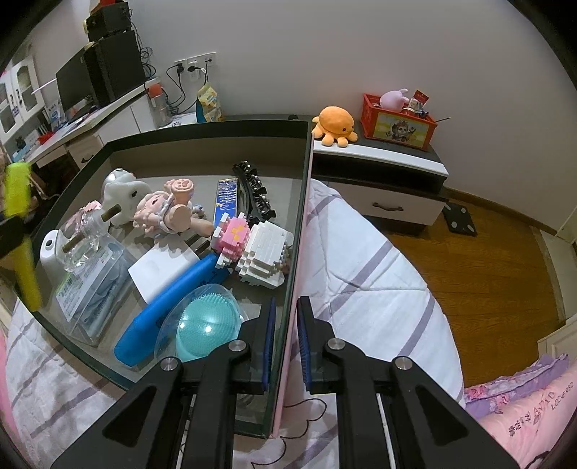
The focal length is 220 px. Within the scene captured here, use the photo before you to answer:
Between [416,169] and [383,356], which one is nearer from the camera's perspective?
[383,356]

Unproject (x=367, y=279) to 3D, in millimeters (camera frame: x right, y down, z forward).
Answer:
(59, 23, 150)

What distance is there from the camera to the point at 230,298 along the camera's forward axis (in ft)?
0.390

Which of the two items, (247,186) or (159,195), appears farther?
(247,186)

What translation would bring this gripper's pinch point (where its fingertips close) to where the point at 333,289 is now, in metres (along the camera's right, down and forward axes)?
(0.033, -0.008, 0.018)

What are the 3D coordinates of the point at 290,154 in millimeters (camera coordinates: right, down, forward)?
(6, -92, 206)

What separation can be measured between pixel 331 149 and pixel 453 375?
0.828 m

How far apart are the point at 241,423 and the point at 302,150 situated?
8.46 inches

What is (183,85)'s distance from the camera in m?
0.861

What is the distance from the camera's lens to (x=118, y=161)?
0.744 feet

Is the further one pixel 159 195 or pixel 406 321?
pixel 159 195

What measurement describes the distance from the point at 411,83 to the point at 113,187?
1204 millimetres

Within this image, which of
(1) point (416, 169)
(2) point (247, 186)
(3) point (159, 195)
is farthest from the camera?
(1) point (416, 169)

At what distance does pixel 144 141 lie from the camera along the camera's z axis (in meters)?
0.210

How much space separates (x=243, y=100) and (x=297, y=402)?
4.009ft

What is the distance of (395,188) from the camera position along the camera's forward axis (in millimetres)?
827

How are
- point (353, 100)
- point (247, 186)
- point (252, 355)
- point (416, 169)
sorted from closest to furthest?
point (252, 355), point (247, 186), point (416, 169), point (353, 100)

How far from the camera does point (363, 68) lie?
725 mm

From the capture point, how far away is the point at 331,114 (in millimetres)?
736

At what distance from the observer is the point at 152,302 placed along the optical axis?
11.9 cm

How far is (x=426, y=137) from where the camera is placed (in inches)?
29.84

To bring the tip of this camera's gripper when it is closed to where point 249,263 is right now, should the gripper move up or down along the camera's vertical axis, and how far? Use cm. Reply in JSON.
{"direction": "up", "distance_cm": 2.7}

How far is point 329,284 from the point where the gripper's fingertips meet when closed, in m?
0.038

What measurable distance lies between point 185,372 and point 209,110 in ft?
3.656

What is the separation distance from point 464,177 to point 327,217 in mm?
1506

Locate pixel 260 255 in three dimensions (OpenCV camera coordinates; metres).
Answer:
(-0.014, 0.005, 0.130)

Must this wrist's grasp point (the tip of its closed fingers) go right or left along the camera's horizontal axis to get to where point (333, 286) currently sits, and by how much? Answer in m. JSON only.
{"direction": "right", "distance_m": 0.033}
